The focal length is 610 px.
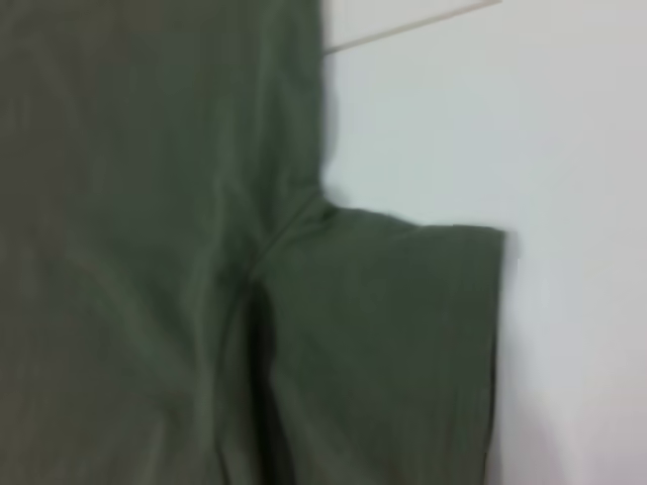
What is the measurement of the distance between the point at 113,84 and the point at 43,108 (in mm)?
53

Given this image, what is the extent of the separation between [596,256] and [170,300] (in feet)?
0.631

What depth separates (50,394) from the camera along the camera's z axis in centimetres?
30.2

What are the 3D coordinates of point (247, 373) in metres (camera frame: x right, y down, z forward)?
(-0.036, 0.057, 0.267)

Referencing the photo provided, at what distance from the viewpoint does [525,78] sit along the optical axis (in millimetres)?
284

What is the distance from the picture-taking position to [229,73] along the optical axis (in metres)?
0.353

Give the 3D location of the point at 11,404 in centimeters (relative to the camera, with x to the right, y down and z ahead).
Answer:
(-15.9, 8.1, 30.9)

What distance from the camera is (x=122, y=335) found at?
0.987 feet

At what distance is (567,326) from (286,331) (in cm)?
11.6

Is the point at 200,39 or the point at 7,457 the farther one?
the point at 200,39

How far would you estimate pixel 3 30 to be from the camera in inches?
17.90

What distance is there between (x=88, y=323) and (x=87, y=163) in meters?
0.104

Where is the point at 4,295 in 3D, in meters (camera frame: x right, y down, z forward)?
(-0.180, 0.029, 0.342)

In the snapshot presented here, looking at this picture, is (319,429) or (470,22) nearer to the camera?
(319,429)

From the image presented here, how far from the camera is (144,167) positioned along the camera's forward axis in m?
0.345

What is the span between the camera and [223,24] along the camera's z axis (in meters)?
0.371

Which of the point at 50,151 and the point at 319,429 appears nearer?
the point at 319,429

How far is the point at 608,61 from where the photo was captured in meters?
0.272

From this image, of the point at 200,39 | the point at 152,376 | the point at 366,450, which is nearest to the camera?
the point at 366,450

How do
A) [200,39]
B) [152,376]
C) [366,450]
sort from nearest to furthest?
[366,450] < [152,376] < [200,39]

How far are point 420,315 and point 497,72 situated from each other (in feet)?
0.406

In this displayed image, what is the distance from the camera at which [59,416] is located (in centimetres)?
29.5

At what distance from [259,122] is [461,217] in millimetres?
125
